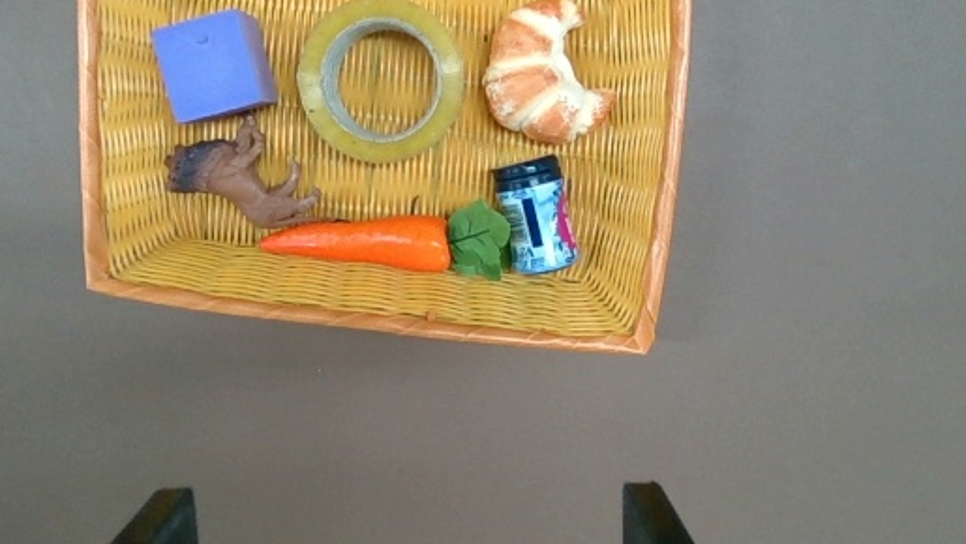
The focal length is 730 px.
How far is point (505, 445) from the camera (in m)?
0.560
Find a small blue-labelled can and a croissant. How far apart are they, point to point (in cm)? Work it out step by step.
Small blue-labelled can: pixel (533, 201), depth ≈ 49.6 cm
Croissant: pixel (537, 96), depth ≈ 48.2 cm
Difference across the image ≈ 6.9 cm
Depth difference = 49.6 - 48.2 = 1.4 cm
Straight-line distance = √(difference across the image² + depth difference²) = √(6.9² + 1.4²) = 7.0 cm
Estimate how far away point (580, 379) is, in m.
0.553
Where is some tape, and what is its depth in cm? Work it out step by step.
Pixel: (362, 17)
Opposite edges: (299, 79), (462, 79)
Size in the image = 462 - 299 = 163 px
Real size ≈ 11.0 cm
Distance from the camera = focal length × real size / size in the image = 730 × 11.0 / 163 = 49.3 cm
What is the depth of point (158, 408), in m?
0.557
